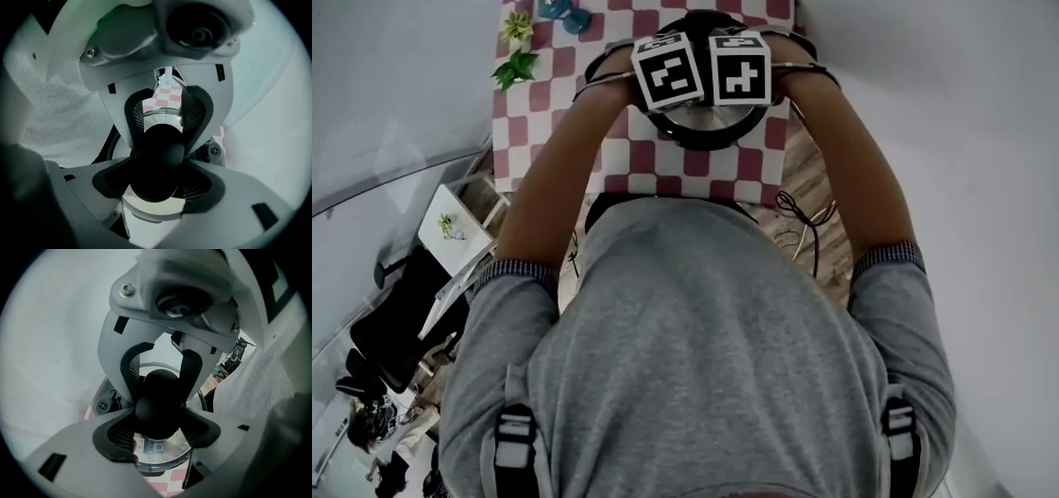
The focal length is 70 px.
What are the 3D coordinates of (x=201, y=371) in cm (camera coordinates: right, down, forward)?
(5.3, -0.1, 8.1)

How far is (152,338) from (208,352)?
5.7 cm

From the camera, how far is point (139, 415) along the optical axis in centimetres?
7.6

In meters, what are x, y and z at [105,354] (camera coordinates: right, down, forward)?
(-0.052, -0.018, 0.063)

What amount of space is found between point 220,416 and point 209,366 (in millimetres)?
54

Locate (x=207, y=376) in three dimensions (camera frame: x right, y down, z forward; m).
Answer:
(0.065, 0.005, 0.085)

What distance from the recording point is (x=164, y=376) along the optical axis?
0.109m

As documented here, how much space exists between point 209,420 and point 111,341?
112 mm

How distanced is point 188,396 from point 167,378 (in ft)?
0.125

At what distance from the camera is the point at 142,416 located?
75 mm

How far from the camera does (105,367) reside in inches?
2.75

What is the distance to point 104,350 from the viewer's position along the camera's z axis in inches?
2.40

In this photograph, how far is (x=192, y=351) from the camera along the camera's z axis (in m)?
0.067

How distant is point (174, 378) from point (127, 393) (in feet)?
0.232

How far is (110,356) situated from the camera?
2.56 inches

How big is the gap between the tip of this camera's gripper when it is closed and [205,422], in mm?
70

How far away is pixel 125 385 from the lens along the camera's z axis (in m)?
0.087

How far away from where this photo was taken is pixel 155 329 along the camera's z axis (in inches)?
2.07
